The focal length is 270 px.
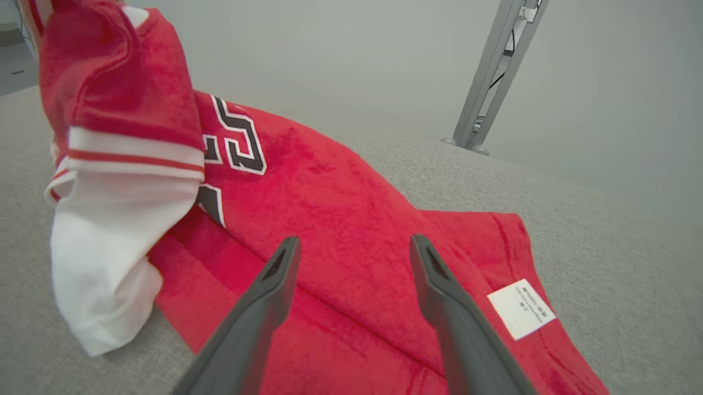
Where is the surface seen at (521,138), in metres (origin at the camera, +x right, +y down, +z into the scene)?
(0.347, -0.165, 0.545)

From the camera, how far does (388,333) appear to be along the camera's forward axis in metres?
0.140

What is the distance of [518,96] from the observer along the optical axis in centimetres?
50.2

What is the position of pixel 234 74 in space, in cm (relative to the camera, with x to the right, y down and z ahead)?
(-31.7, -39.5, 73.0)

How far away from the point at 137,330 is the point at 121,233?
0.048 m

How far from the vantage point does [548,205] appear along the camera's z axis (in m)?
0.256

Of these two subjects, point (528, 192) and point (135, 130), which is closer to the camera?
point (135, 130)

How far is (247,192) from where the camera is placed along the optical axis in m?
0.178

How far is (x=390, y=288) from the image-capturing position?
0.492 ft

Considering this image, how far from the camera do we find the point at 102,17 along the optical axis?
0.101 meters

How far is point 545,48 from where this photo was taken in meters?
0.440

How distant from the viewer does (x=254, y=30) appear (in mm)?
629

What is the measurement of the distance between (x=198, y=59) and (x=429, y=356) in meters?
0.933

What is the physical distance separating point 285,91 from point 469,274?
2.284 ft

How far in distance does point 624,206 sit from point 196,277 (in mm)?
399

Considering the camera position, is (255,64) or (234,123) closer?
(234,123)

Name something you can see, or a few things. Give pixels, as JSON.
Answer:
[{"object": "white tag", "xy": [521, 309]}]

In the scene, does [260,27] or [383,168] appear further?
[260,27]
